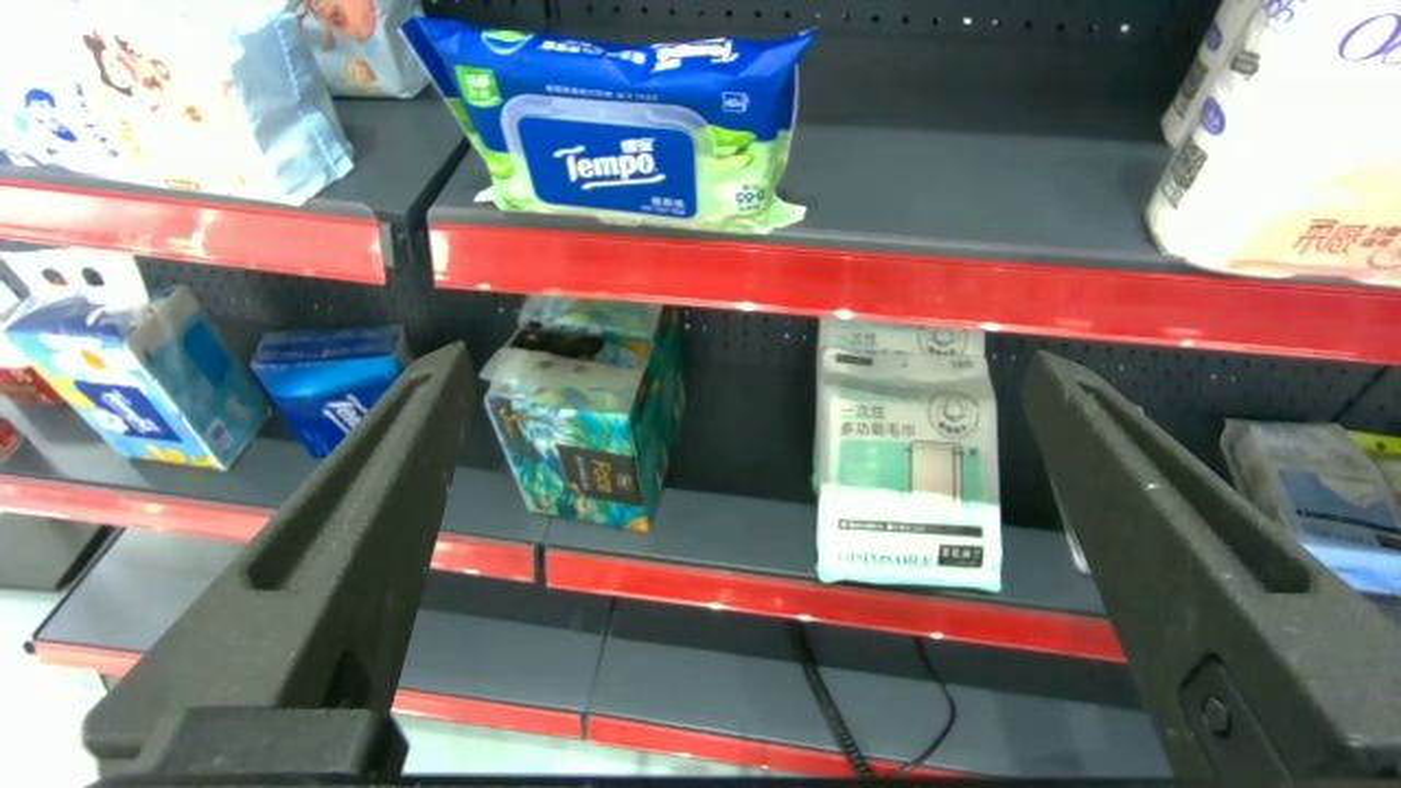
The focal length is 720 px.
The white pack near (907, 406) sits 69.3 centimetres from the camera.
The true width of the white pack near (907, 406) is 16.3 centimetres.
In the depth comparison of the blue wipes pack near (329, 371) and the green wipes pack near (629, 134), the closer one is the green wipes pack.
